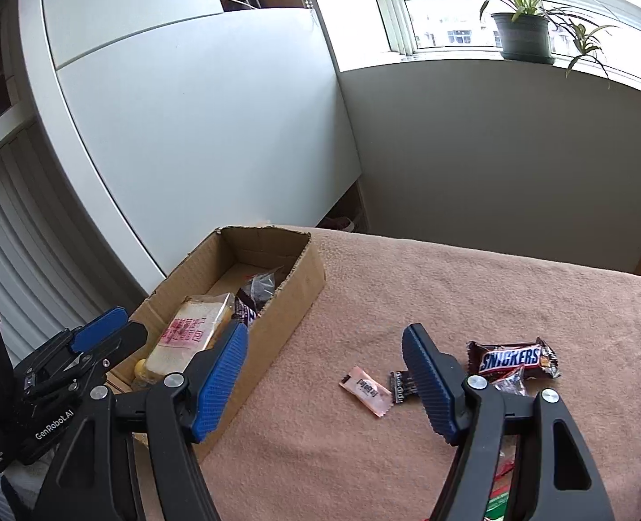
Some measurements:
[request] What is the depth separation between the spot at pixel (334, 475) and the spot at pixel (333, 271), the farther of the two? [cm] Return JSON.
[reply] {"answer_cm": 16.9}
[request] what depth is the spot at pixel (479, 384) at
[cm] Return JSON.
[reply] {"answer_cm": 7.0}
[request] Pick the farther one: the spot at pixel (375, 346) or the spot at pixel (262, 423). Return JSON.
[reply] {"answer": "spot at pixel (375, 346)"}
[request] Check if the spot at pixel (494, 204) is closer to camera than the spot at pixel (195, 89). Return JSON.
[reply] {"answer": false}
